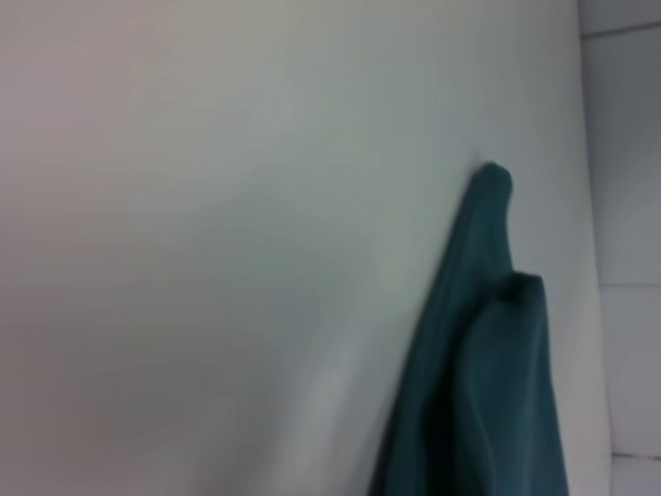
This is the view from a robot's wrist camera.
Input: Is the shirt located at (485, 362) nearer the camera than the point at (520, 209), or is it the reverse?
Options: the shirt located at (485, 362) | the point at (520, 209)
Output: the shirt located at (485, 362)
Input: Looking at this photo, what's the depth of the point at (206, 308)?
Options: 124 mm | 68 mm | 37 mm
Output: 124 mm
Input: At what distance from the camera does the point at (598, 200) appear?
Options: 909 mm | 620 mm
Output: 909 mm
Input: Compare the depth of the point at (120, 268) and the point at (573, 304); which is closer to the camera?
Options: the point at (573, 304) | the point at (120, 268)
Output: the point at (120, 268)
Input: How distant is the point at (206, 308) from the shirt located at (485, 362)?
Options: 156 mm | 88 mm
Output: 156 mm
